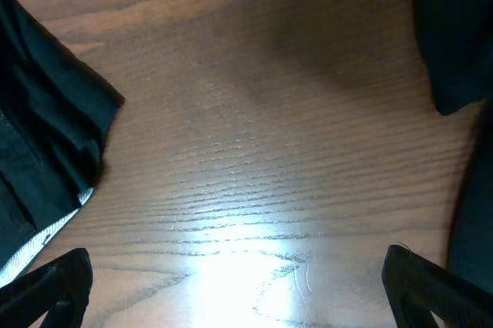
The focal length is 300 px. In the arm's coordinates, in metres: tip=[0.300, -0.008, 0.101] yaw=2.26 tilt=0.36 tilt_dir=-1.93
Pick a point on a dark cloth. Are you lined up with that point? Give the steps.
Dark cloth: pixel (31, 105)
Spot straight below the gripper: (265, 194)
Gap right in the picture ≈ -0.187 m
Gap up in the picture ≈ 0.064 m
Picture right, in the arm's axes = (cos(yaw), sin(yaw)) = (cos(2.26), sin(2.26)) = (-0.636, 0.772)
Picture up, in the arm's axes = (-sin(yaw), cos(yaw)) = (-0.772, -0.636)
Move = gap right · picture right + gap up · picture up = -0.187 · (-0.636, 0.772) + 0.064 · (-0.772, -0.636) = (0.070, -0.185) m
Goal = tip + move = (0.300, -0.008) + (0.070, -0.185) = (0.370, -0.193) m
Distance to move = √(0.070² + (-0.185)²) = 0.198 m
Lined up (within 0.02 m)? 0.198 ≥ 0.02, so no
